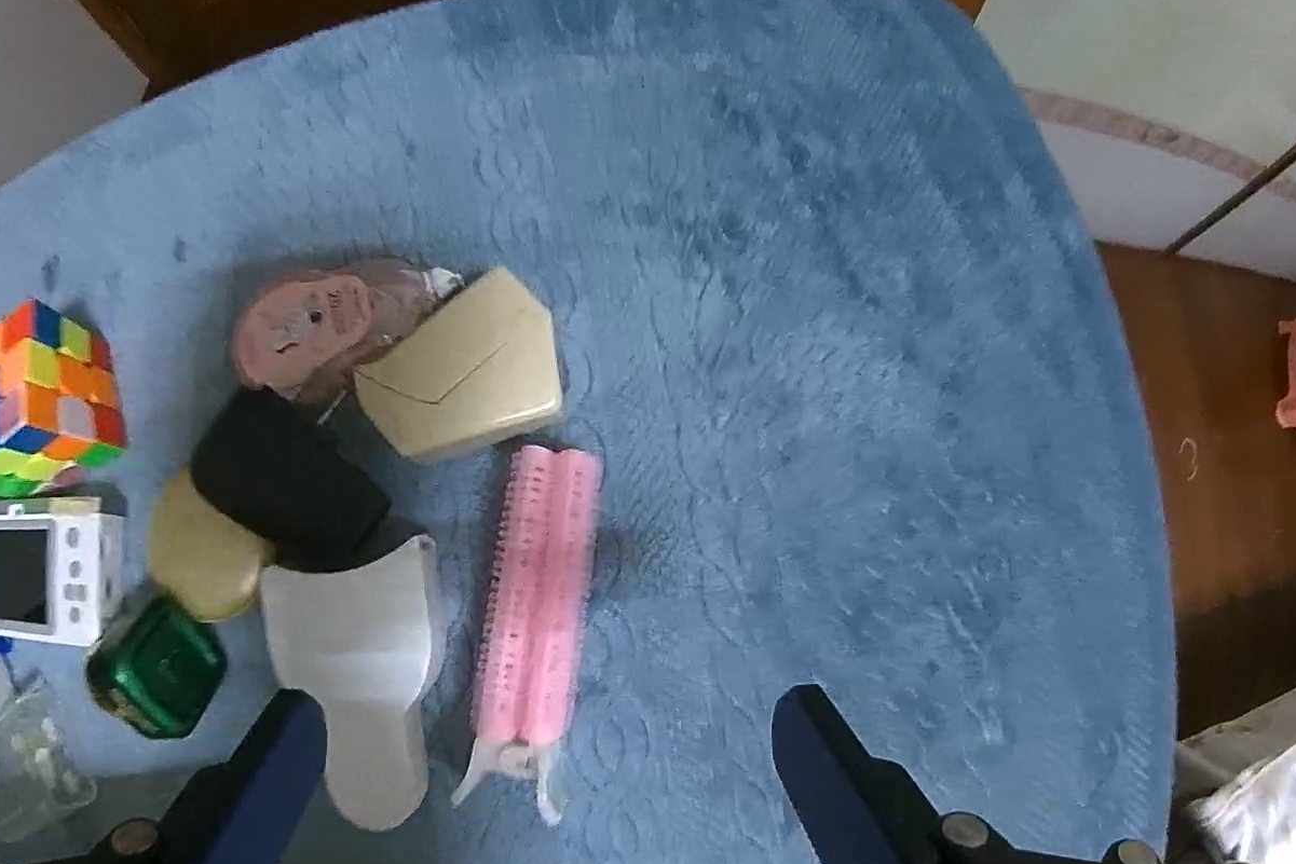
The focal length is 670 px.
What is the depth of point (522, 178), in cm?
21.5
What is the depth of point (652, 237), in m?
0.207
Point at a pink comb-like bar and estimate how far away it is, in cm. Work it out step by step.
Location: (527, 676)
Endpoints: (511, 776), (568, 450)
Size in pixels = √((568 - 511)² + (776 - 450)²) = 331 px
True size ≈ 9.2 cm
Depth = focal length × true size / size in pixels = 670 × 9.2 / 331 = 18.6 cm
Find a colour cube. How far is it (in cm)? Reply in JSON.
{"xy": [35, 403], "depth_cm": 17.6}
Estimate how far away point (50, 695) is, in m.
0.216
